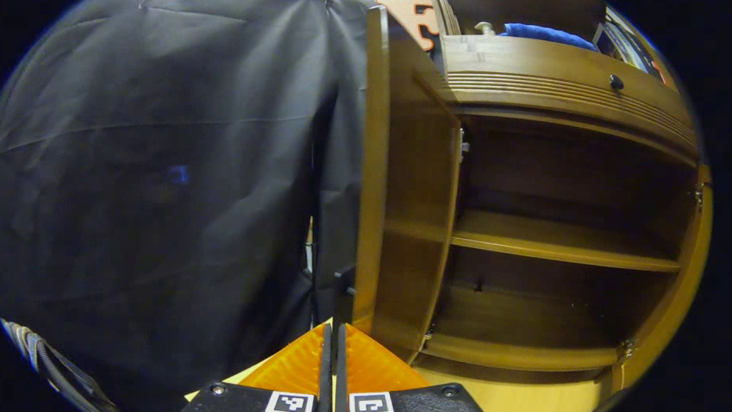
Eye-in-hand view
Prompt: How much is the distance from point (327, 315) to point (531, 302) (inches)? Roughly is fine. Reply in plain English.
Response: Measured point to point, point (327, 315) and point (531, 302) are 26 inches apart.

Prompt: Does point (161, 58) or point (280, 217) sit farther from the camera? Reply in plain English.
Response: Ranking point (161, 58) and point (280, 217) by depth, the farther comes out as point (280, 217).

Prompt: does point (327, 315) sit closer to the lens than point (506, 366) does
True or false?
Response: false

